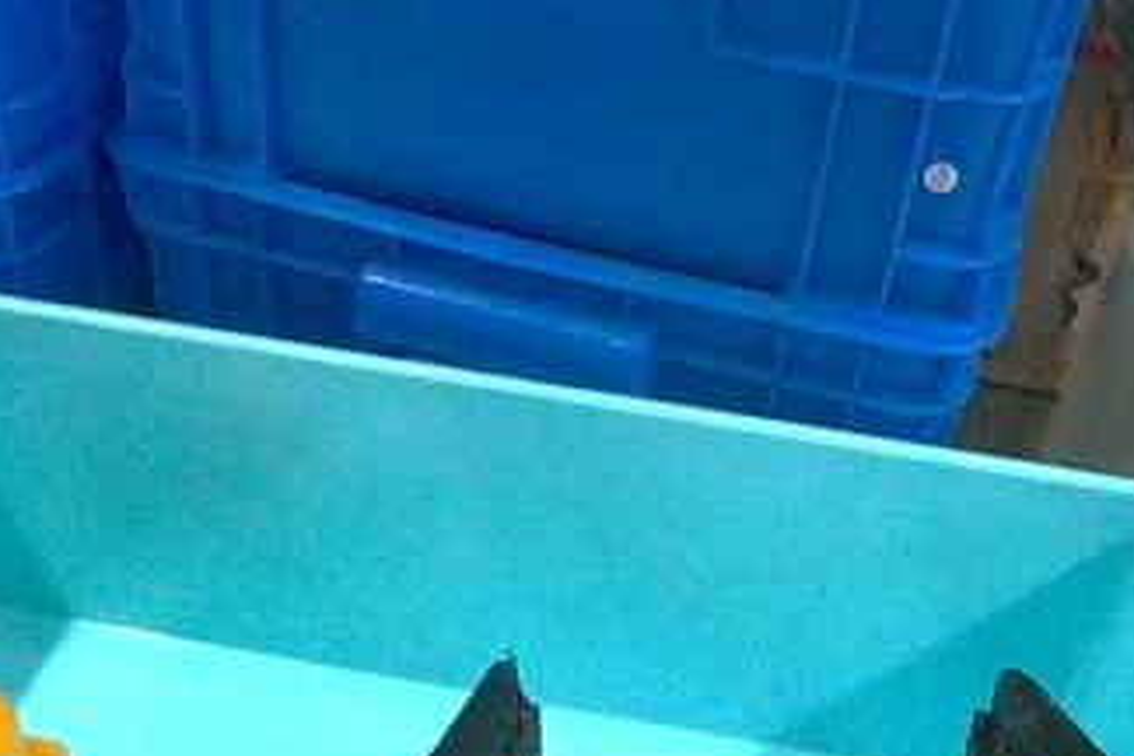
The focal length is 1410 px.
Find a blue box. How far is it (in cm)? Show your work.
Pixel: (271, 257)
Opposite edges: (137, 225), (958, 420)
Size in the image = √((958 − 137)² + (420 − 225)²) = 844 px
Physical size ≈ 29.4 cm
Distance from the camera = focal length × physical size / size in the image = 1410 × 29.4 / 844 = 49.1 cm
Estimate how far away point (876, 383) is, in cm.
46.0
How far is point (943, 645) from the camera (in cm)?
33.7
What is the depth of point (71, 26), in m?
0.468
